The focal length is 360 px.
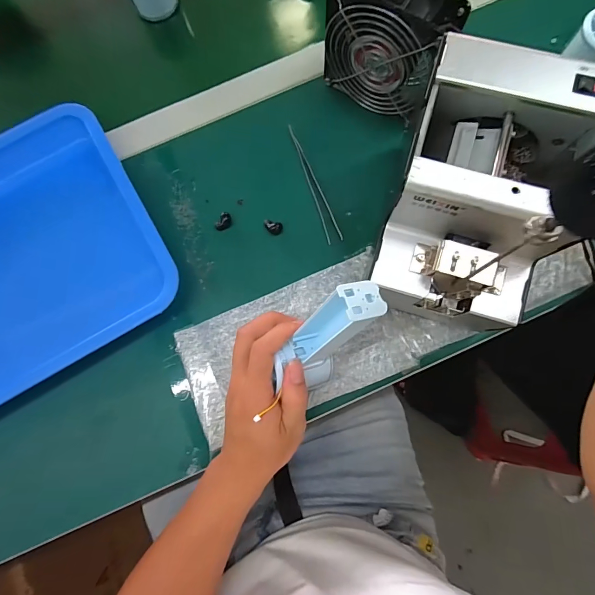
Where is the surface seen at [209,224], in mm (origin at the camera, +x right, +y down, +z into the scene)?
(-96, -80, 398)

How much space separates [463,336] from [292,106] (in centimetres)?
32.6

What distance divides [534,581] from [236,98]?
1227mm

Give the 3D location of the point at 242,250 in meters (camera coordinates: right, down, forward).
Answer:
(-0.059, -0.051, 0.396)

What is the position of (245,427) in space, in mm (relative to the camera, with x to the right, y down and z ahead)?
(-42, 104, 290)

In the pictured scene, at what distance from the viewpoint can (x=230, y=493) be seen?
0.968 feet

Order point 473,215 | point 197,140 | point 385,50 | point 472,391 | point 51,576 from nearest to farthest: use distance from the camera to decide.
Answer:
point 473,215, point 385,50, point 197,140, point 51,576, point 472,391

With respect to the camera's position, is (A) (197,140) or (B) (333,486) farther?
(B) (333,486)

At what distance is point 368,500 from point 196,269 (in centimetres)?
35.2

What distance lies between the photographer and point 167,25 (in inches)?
19.34

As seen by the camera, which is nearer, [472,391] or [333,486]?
[333,486]

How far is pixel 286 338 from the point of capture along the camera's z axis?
0.293 meters

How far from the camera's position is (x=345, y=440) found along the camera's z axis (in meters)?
0.508

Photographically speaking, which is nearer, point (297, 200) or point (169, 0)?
point (297, 200)

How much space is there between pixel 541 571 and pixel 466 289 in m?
1.020

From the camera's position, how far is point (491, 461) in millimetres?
1010

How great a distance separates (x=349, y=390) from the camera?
356 mm

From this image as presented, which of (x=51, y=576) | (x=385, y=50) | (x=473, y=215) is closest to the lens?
(x=473, y=215)

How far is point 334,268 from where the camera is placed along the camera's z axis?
14.95 inches

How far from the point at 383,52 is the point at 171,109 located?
9.38 inches

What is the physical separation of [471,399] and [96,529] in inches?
33.94

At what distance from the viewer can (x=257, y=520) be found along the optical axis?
45.6 centimetres

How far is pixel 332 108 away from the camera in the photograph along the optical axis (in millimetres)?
430
